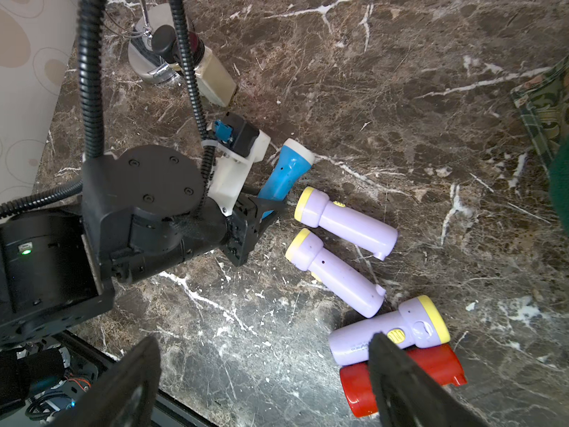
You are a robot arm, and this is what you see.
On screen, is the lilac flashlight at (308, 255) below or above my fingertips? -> Above.
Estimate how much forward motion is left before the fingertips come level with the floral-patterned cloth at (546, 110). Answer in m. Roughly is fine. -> Roughly 0.22 m.
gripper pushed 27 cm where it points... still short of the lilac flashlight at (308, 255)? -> No.
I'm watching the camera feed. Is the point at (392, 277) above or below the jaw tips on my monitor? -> Above.
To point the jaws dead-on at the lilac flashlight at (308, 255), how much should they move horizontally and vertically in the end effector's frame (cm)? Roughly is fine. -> Right 5 cm, down 9 cm.
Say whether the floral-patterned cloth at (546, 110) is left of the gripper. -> No.
